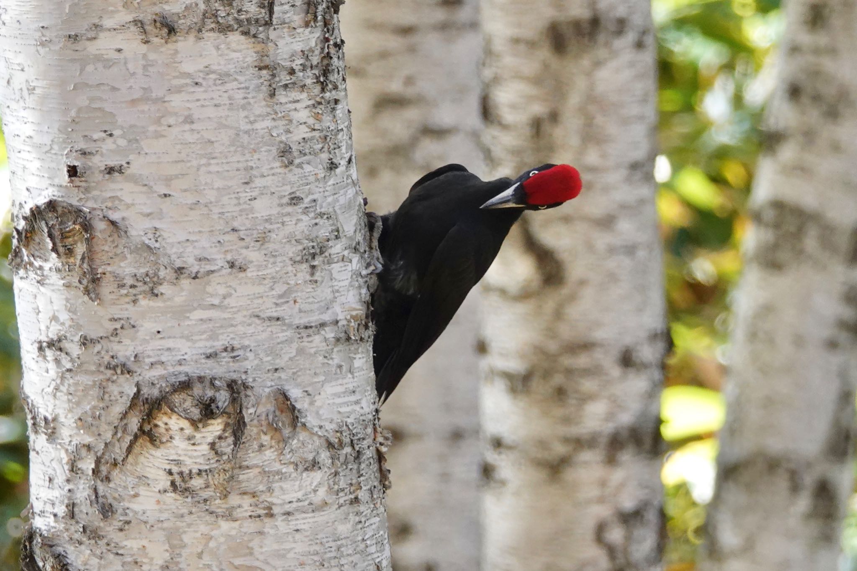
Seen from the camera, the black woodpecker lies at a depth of 119 centimeters.
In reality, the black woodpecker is 10 centimeters wide.
